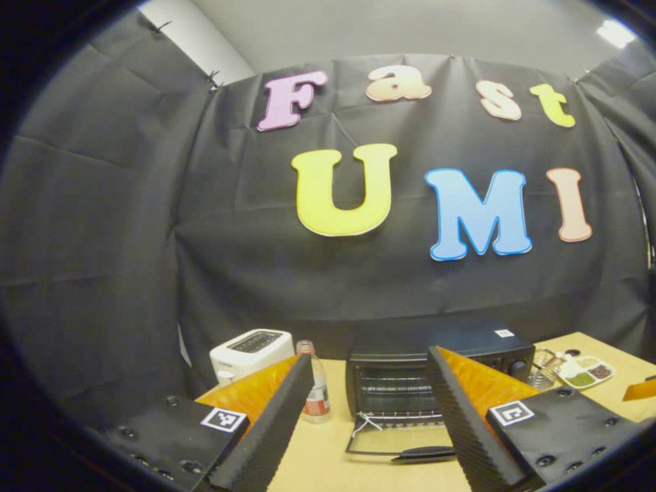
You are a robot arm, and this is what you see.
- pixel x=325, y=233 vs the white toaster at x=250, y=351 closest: white toaster at x=250, y=351
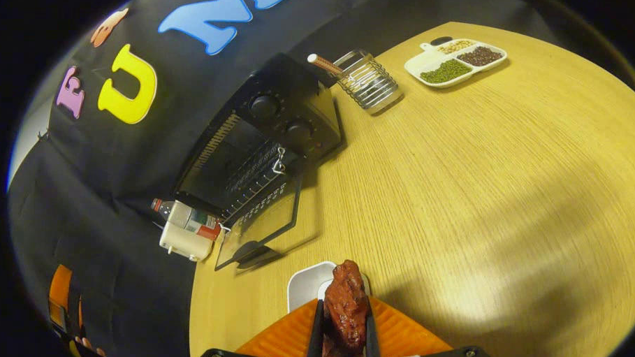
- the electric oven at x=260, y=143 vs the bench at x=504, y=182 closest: bench
